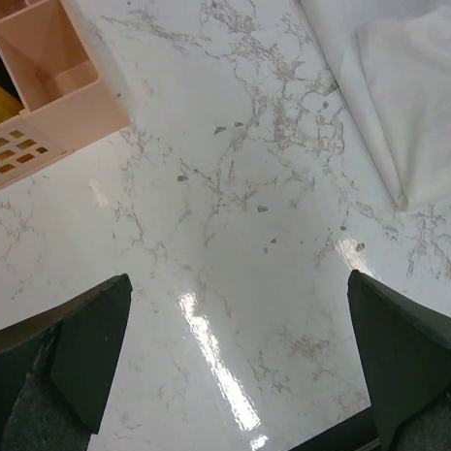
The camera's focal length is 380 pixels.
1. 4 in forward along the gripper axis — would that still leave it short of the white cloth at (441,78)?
yes
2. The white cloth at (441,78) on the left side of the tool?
no
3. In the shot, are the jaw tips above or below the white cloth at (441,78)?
below
